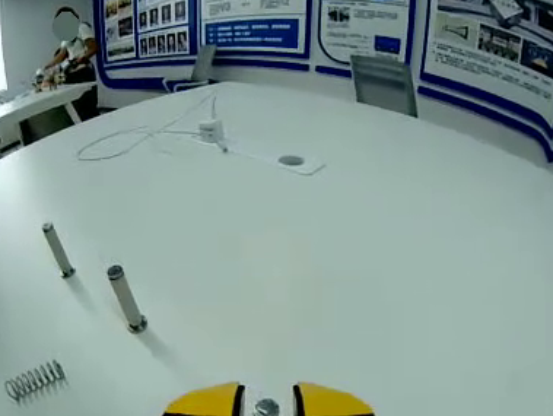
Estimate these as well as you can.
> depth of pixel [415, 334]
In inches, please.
Maybe 8.2 in.
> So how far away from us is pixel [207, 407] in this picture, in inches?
It's 3.1 in away.
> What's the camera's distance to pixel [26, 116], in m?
Estimated at 1.511 m.
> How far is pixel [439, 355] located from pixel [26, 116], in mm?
That's roughly 2369 mm.
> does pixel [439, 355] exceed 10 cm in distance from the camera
yes
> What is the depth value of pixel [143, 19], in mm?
Approximately 2903 mm.
